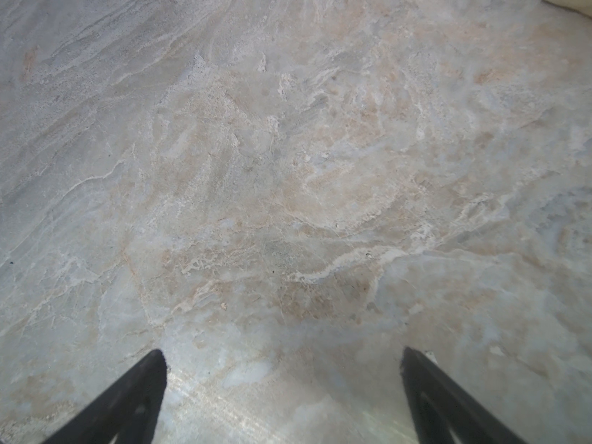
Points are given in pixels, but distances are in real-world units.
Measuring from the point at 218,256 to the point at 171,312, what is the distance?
5.6 cm

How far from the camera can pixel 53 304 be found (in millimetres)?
215

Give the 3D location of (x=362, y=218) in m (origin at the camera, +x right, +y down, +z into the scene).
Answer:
(0.054, -0.003, 0.209)

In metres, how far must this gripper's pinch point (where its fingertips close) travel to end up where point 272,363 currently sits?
0.102

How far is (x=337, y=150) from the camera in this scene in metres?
0.230

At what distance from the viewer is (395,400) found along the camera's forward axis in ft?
0.559

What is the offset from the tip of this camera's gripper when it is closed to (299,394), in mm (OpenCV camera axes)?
(6, 64, 82)

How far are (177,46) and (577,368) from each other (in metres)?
0.448

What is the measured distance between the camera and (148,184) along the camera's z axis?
9.49 inches

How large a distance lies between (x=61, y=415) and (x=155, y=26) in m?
0.393

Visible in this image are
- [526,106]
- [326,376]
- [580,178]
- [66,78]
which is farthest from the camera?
[66,78]

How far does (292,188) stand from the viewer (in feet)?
0.734

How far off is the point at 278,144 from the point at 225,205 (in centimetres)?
7.4

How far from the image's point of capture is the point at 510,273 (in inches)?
7.34

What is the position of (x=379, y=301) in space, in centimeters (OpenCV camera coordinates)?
(6.2, 5.6, 18.9)

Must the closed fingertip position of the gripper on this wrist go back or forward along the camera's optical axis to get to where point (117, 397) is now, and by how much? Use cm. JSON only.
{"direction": "back", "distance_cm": 2.2}

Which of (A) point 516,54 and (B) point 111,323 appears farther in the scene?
(A) point 516,54

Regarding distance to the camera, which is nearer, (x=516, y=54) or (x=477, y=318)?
(x=477, y=318)

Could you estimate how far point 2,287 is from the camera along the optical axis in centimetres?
22.6

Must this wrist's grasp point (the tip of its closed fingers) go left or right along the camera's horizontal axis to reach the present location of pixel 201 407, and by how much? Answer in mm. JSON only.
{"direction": "left", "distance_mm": 65}

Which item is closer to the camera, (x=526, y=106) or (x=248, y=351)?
(x=248, y=351)

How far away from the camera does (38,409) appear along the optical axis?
19.1 cm

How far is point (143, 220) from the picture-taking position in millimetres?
230

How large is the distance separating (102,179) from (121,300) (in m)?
0.122

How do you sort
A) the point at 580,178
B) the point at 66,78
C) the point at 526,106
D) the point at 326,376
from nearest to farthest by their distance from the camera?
the point at 326,376, the point at 580,178, the point at 526,106, the point at 66,78

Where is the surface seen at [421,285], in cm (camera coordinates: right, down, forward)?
(9.3, 4.4, 19.0)

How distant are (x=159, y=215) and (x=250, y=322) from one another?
127 mm
